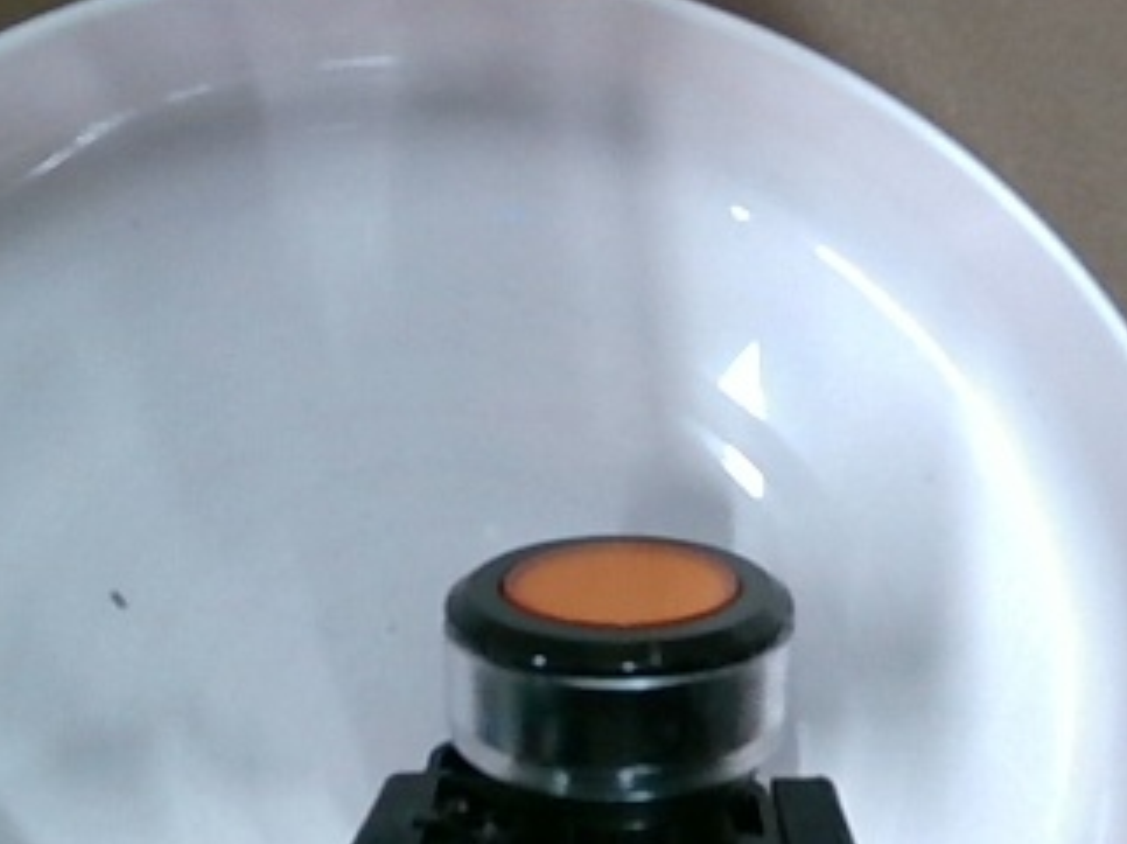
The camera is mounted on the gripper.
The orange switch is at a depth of 5 in.
